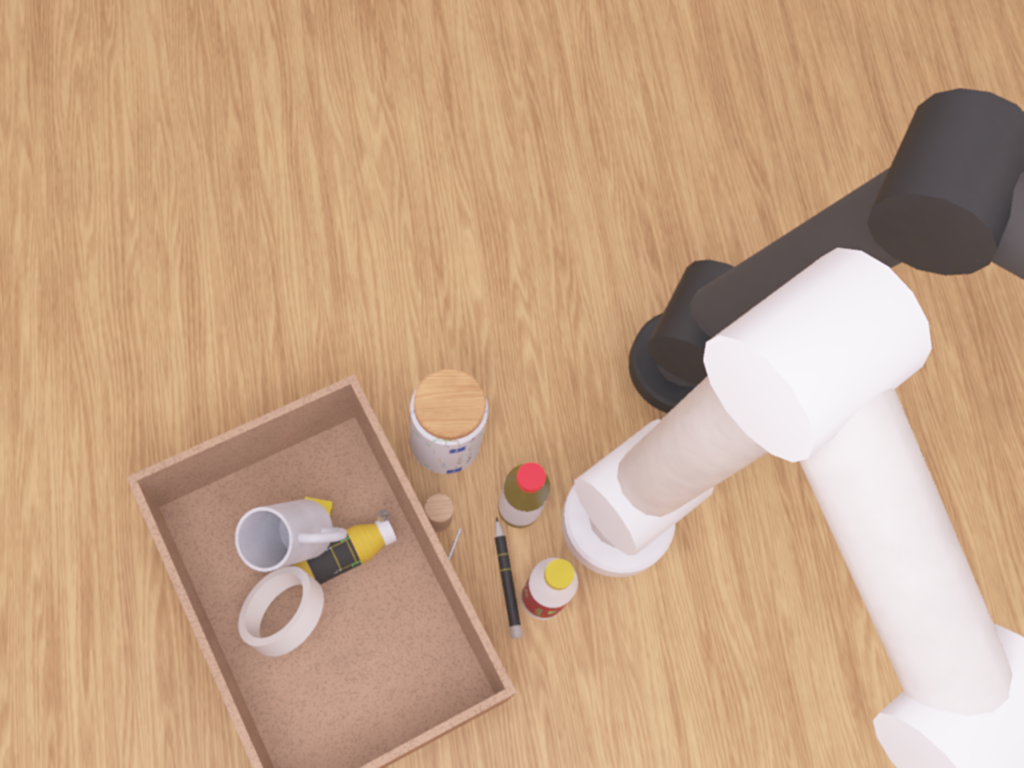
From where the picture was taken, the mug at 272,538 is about 124 centimetres away.
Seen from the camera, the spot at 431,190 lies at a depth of 147 centimetres.
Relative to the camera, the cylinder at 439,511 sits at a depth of 128 centimetres.
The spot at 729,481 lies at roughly 137 centimetres from the camera.
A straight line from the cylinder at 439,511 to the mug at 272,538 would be 18 centimetres long.
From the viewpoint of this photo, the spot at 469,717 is 114 centimetres away.
